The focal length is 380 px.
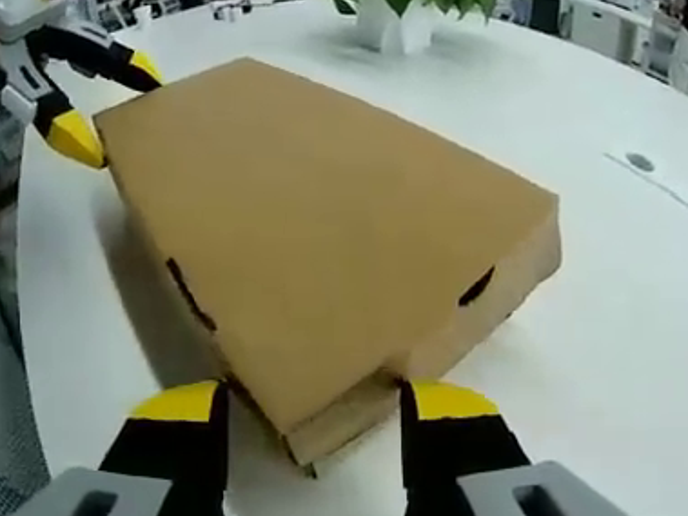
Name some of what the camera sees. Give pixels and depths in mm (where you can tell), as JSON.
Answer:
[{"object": "shoe box", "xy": [311, 224], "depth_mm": 145}, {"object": "table", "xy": [672, 387]}]

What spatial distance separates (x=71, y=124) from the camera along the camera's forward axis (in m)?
0.188

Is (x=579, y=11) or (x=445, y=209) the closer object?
(x=445, y=209)

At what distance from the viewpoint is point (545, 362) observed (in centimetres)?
19.9

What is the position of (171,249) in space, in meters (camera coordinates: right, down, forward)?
(-0.067, -0.002, 0.140)

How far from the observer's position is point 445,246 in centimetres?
13.4

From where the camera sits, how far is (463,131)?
0.390m

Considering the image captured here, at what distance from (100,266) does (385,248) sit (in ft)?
0.786

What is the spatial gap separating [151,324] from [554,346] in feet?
0.829

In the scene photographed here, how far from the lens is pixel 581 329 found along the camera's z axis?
0.212 meters

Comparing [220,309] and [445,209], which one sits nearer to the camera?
[220,309]

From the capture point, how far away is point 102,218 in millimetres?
298

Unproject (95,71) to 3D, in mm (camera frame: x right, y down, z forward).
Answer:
(-209, -154, 245)

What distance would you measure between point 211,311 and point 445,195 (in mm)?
101

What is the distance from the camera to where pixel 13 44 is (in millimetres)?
164

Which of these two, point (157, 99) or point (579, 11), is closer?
point (157, 99)

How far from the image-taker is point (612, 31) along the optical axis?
6.291 ft

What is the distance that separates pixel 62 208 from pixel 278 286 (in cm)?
32.8
